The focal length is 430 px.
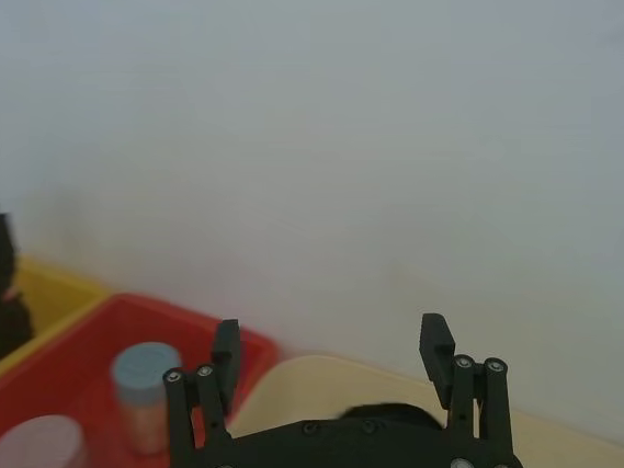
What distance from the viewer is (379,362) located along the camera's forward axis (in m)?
0.37

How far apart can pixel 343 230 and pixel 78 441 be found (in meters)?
0.22

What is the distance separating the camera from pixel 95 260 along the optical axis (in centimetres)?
45.7

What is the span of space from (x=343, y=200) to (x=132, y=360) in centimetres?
20.2

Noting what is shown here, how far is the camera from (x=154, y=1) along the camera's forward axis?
0.30 meters

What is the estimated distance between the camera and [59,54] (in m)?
0.36

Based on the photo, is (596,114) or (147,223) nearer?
(596,114)

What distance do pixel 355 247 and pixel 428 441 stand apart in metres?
0.22

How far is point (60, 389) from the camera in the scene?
383 millimetres

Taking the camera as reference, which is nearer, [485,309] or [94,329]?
[485,309]

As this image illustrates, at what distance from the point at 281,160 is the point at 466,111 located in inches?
5.23

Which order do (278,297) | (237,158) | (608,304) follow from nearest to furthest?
(608,304) < (237,158) < (278,297)

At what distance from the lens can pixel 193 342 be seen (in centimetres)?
40.9

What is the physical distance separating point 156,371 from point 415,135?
0.830ft

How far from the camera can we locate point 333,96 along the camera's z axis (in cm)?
28.5

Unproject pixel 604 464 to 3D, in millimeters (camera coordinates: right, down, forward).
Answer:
(209, 165, 304)

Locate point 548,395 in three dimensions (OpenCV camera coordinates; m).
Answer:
(0.175, 0.119, 0.316)

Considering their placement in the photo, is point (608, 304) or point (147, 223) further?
point (147, 223)

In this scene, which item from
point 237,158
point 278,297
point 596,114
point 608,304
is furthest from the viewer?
point 278,297

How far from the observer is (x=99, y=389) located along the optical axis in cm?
39.8

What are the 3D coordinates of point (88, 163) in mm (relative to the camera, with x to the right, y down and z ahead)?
(-209, -66, 401)

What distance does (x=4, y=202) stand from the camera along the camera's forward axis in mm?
479

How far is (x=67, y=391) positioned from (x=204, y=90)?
29.6cm
